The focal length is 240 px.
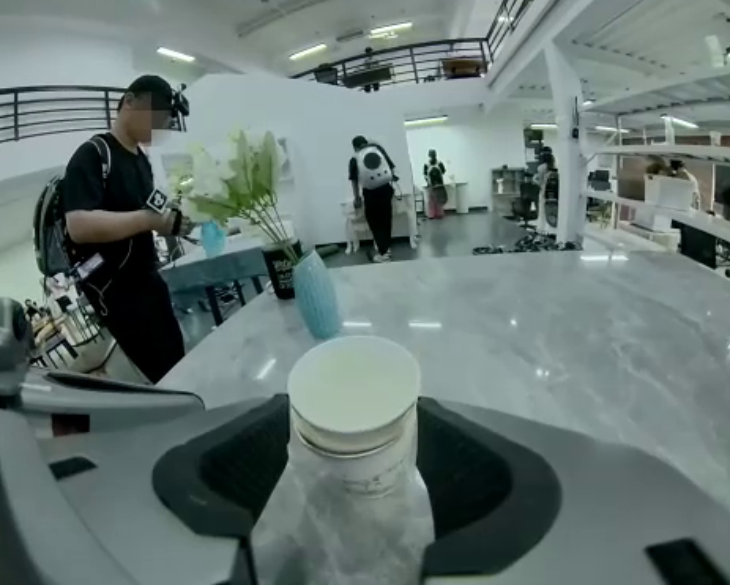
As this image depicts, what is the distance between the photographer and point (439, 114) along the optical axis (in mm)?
4010

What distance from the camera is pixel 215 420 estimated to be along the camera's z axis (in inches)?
2.56

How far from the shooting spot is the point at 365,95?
2.83m

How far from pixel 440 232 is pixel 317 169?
2208 millimetres

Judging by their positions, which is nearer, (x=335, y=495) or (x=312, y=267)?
(x=335, y=495)

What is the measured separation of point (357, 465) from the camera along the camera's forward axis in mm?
109

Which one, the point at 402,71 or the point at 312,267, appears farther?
the point at 402,71

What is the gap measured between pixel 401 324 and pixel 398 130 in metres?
3.58

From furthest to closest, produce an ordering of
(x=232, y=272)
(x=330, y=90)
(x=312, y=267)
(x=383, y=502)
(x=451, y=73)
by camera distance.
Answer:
1. (x=451, y=73)
2. (x=330, y=90)
3. (x=232, y=272)
4. (x=312, y=267)
5. (x=383, y=502)

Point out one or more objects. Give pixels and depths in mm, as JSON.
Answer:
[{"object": "nested cups", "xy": [352, 387], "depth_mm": 111}]

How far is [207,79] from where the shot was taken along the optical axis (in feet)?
8.59

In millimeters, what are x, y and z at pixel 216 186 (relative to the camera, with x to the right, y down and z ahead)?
(-159, -114, 216)

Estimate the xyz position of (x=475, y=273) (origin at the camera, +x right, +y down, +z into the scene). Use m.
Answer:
(0.230, -0.038, 0.475)

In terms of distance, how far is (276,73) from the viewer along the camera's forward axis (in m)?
3.91

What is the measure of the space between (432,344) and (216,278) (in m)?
1.24

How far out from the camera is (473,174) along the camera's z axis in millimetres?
4456

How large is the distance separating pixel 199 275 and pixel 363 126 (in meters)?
3.07

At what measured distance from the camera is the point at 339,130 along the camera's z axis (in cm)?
299.9
